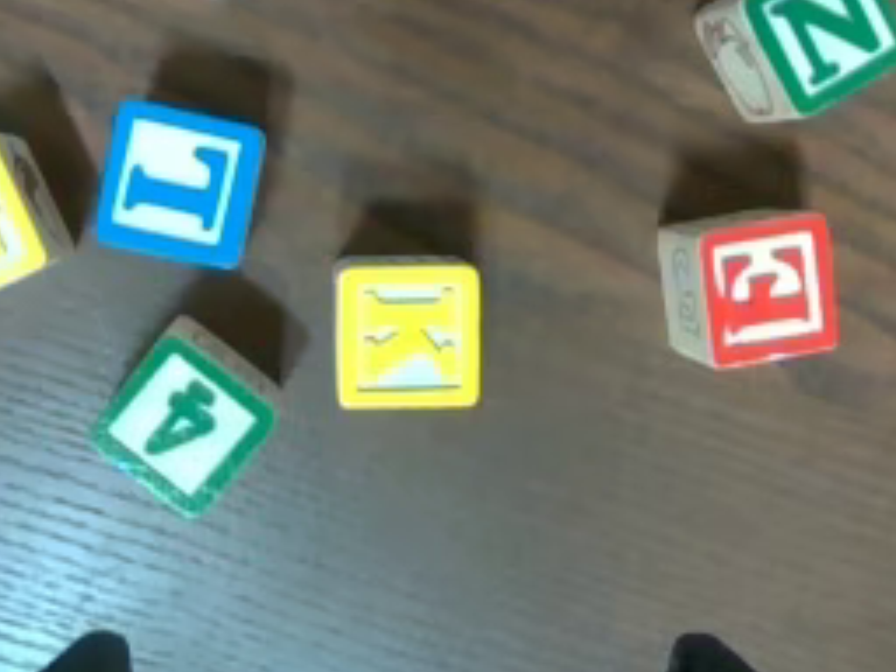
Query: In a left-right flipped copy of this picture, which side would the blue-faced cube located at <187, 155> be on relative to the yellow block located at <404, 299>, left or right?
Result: right
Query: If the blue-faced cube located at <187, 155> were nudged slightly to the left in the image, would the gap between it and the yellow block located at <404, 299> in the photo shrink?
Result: no
